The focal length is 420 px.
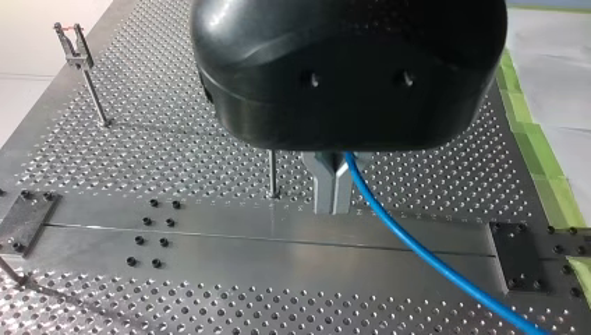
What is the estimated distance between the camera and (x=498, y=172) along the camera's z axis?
62.9cm

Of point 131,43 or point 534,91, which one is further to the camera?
point 131,43

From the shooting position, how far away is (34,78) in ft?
5.978

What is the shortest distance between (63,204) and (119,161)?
9.6 cm

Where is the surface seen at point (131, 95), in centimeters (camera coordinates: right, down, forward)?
(-28.5, -13.8, 72.4)

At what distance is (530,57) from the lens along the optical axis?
0.845m

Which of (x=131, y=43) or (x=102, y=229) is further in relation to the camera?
(x=131, y=43)

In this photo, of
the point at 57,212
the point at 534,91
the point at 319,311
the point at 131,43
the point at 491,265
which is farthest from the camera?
the point at 131,43

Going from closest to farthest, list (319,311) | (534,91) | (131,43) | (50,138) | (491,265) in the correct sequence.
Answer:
(319,311) < (491,265) < (50,138) < (534,91) < (131,43)

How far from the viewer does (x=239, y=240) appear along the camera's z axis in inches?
21.19

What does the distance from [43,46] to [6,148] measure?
1.304 meters

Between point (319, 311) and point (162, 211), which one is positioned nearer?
point (319, 311)

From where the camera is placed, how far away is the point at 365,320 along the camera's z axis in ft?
1.547

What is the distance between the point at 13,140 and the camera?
0.645 meters

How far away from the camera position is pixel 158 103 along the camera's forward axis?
2.339ft

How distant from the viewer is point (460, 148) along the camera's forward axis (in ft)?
2.169

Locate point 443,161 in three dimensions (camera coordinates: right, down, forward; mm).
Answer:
(219, -23, 641)

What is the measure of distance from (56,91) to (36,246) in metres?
0.320

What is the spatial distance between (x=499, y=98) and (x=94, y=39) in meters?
0.773

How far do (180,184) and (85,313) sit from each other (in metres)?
0.201

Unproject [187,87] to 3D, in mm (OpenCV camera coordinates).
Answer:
(-196, -157, 744)

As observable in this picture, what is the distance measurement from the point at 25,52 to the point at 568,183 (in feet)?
6.342

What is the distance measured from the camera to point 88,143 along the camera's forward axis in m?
0.646
